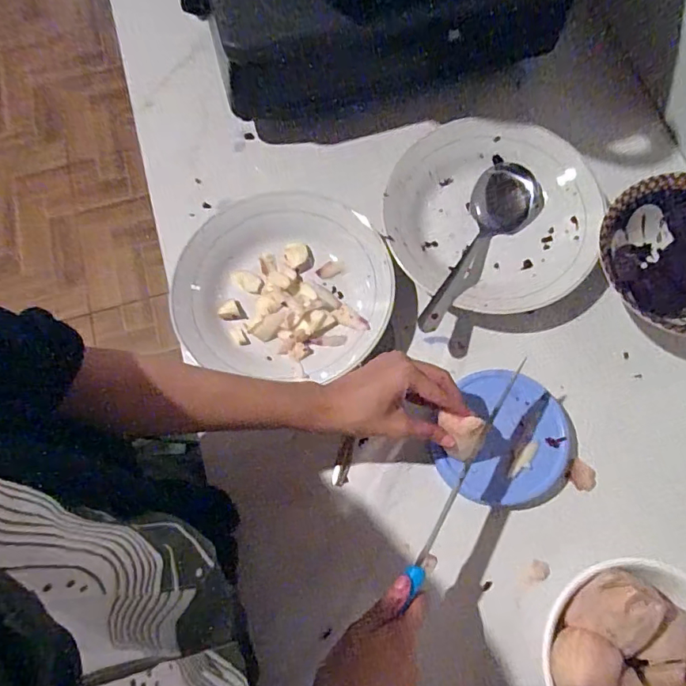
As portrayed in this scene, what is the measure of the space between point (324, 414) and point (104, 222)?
4.022 feet

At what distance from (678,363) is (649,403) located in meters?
0.048

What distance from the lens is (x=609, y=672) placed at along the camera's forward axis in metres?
0.330

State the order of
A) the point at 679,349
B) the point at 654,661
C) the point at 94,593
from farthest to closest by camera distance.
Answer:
1. the point at 679,349
2. the point at 654,661
3. the point at 94,593

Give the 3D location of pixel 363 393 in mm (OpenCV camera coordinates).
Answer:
(18, 43, 403)

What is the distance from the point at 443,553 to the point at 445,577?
2.0 centimetres

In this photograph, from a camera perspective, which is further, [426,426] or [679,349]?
[679,349]

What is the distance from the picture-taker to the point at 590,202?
50.7 cm

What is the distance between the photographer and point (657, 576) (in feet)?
1.216

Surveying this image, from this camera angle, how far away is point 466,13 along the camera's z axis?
0.544 metres

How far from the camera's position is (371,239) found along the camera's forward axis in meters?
0.520

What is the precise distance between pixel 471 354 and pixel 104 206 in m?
1.218

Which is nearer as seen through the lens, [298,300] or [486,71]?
[298,300]

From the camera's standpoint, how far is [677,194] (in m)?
0.493

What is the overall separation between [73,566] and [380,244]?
392 mm

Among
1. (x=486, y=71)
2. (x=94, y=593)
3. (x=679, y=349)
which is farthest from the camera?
(x=486, y=71)

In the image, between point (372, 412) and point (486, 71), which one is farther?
point (486, 71)

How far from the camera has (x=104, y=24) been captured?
1469 millimetres

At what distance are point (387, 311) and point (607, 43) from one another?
39.9 centimetres

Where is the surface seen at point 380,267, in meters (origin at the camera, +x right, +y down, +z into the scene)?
(0.039, -0.075, 0.516)

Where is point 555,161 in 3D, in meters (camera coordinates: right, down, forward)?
(0.228, -0.190, 0.538)

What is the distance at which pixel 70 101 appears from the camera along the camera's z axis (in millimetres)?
1399

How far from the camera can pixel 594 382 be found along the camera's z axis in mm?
494
